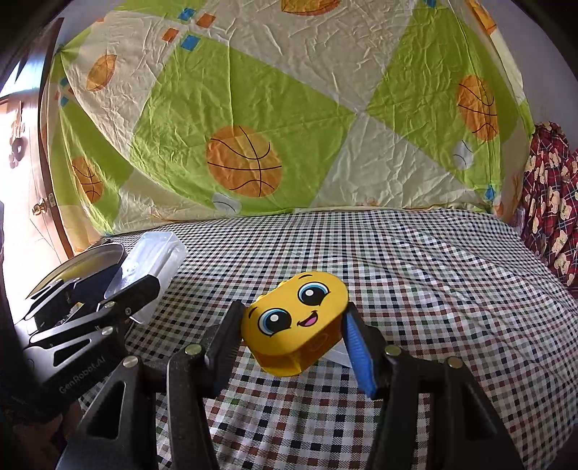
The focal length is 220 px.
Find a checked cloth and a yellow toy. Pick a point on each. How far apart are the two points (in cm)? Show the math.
Checked cloth: pixel (433, 289), depth ≈ 22.2 cm
Yellow toy: pixel (296, 325), depth ≈ 10.2 cm
Difference across the image ≈ 16.6 cm
Depth difference = 22.2 - 10.2 = 12.0 cm
Distance = √(difference across the image² + depth difference²) = √(16.6² + 12.0²) = 20.5 cm
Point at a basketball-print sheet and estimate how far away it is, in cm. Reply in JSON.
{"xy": [252, 108], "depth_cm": 35.8}
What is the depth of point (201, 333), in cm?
21.0
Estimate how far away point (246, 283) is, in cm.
28.2
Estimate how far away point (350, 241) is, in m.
0.353
